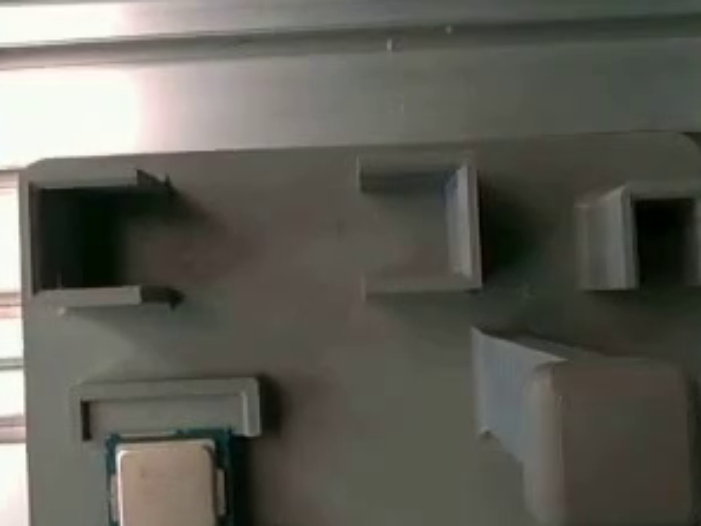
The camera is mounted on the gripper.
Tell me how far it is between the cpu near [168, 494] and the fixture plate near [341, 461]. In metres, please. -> ~0.054 metres
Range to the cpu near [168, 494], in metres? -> ~0.281 metres
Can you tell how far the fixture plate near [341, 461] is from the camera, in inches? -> ~11.6 inches
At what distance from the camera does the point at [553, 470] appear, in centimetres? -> ~15.6 centimetres
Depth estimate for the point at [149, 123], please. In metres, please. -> ~0.305 metres
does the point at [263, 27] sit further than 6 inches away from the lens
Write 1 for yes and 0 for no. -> 1
